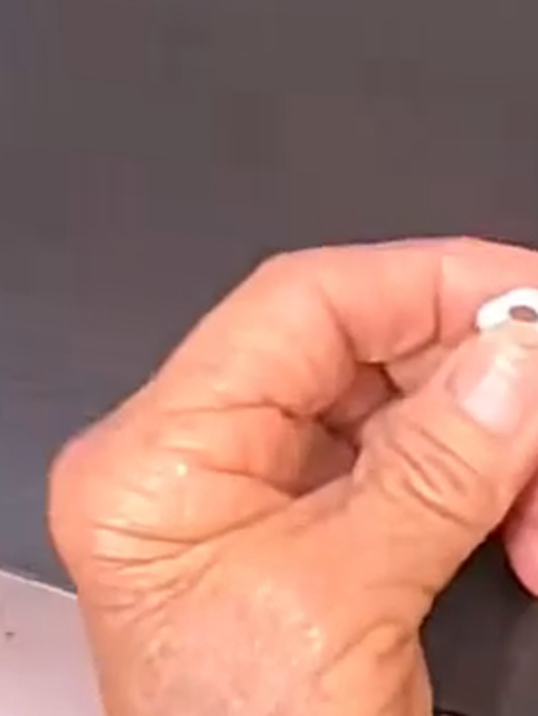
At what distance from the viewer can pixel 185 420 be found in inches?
7.91

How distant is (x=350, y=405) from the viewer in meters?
0.23

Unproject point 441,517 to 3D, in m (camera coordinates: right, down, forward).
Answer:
(0.026, 0.024, 0.204)

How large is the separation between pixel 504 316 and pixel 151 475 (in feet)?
0.20

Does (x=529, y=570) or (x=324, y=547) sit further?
(x=529, y=570)

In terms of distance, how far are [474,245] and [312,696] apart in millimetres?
74

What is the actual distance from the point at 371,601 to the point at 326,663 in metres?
0.01

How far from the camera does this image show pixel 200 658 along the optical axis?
0.20 meters

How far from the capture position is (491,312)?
0.21 metres

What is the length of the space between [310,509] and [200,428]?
2.0cm

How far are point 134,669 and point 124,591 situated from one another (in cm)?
1.2

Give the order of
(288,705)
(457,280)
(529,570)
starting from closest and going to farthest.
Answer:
(288,705)
(457,280)
(529,570)

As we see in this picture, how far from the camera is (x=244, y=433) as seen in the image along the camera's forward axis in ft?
0.66

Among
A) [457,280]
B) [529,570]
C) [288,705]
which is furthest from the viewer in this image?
[529,570]

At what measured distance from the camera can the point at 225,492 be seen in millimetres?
200

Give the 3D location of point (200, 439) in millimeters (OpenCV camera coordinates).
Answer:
(-10, 12, 200)

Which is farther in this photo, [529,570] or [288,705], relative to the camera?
[529,570]

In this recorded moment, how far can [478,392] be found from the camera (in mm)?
211

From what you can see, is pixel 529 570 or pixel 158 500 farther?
pixel 529 570

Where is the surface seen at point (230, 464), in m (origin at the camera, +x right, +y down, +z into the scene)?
(-0.006, 0.016, 0.199)

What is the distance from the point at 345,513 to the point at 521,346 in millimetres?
38

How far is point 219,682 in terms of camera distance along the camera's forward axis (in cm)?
19.4

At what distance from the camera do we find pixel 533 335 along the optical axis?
0.21 meters
